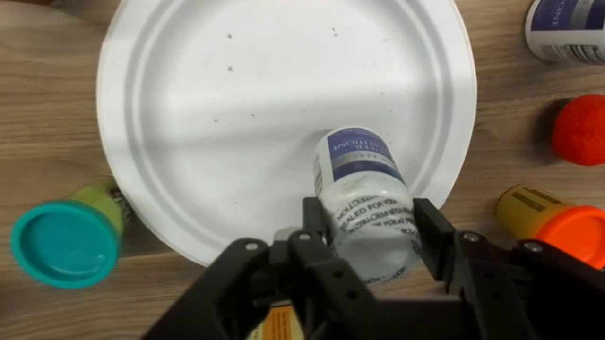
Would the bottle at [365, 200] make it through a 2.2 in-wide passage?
Yes.
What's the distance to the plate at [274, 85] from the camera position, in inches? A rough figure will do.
Roughly 8 in.
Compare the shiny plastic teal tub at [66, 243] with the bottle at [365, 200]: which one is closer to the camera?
Should be the bottle.
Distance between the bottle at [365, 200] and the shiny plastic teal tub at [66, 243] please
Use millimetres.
approx 158 mm
